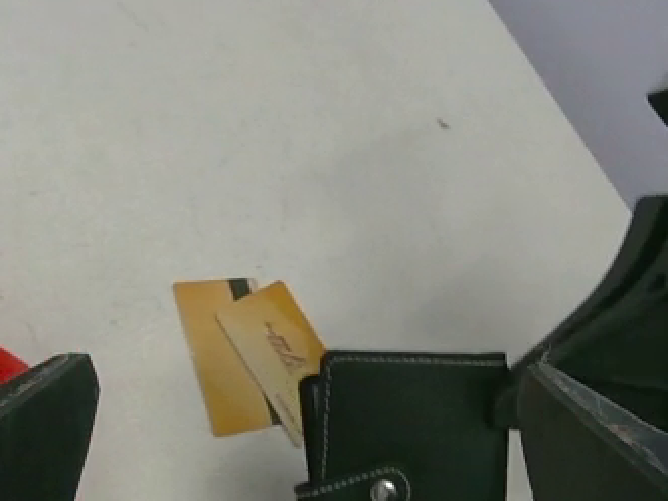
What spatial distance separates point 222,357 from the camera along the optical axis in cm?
41.3

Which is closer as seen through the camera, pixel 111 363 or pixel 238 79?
pixel 111 363

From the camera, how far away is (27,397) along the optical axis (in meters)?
0.120

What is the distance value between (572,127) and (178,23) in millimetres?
405

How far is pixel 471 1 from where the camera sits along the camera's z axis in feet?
2.461

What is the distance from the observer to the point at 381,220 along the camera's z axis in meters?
0.535

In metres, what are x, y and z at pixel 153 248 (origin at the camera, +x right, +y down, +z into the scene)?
(-0.096, -0.001, 0.420)

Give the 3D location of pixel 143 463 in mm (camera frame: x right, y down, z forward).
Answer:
(-88, 99, 362)

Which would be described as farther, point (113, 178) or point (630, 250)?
point (113, 178)

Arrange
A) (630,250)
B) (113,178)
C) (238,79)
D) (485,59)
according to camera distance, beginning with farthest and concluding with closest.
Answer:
1. (485,59)
2. (238,79)
3. (113,178)
4. (630,250)

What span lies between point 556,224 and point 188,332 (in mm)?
366

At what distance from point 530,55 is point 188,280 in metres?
0.510

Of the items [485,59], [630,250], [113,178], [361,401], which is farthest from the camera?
[485,59]

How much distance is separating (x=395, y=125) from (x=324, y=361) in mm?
335

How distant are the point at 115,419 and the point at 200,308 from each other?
79 mm

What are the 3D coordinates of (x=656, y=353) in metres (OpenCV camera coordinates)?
(0.123, 0.039, 0.299)

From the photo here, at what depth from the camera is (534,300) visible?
59.3 centimetres

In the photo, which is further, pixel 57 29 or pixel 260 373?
pixel 57 29

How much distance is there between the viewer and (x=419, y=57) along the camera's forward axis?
0.654m

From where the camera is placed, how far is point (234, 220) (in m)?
0.462

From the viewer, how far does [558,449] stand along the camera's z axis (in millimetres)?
126

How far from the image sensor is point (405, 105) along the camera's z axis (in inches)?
24.11

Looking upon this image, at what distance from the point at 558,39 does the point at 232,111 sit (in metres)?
0.410
